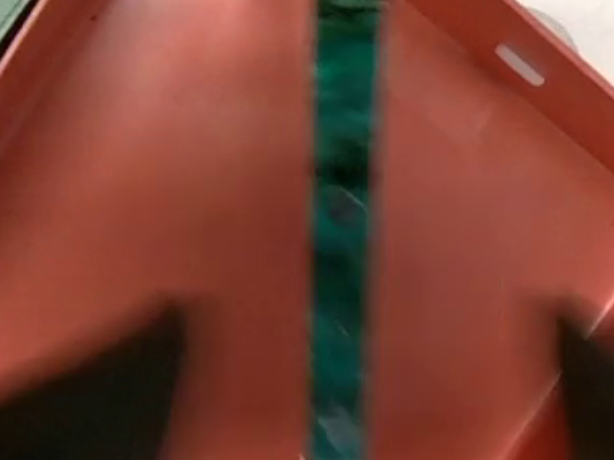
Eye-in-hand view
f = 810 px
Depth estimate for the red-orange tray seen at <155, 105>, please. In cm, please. Along the camera's viewing axis, the red-orange tray seen at <155, 105> is 20.8 cm out.
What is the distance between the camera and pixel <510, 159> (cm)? Relative to the camera, pixel <510, 159> sits at a depth of 23.0 cm.
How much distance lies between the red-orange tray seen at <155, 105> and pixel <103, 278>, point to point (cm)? Measured point to point, the red-orange tray seen at <155, 105> and pixel <103, 278> are 4.7 cm apart.
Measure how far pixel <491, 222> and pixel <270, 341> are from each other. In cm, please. The distance of pixel <491, 222> from pixel <270, 341> is about 7.3 cm.
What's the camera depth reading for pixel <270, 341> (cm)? The estimated depth of pixel <270, 341> from the camera is 22.9 cm.
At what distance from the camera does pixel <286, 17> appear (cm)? From the viewpoint of this photo, pixel <286, 17> is 20.8 cm away.
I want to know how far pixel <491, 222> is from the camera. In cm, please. The distance between the camera and pixel <491, 222> comes out to 23.4 cm.
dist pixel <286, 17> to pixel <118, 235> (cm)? The segment joining pixel <286, 17> and pixel <118, 235> has a length of 7.1 cm.
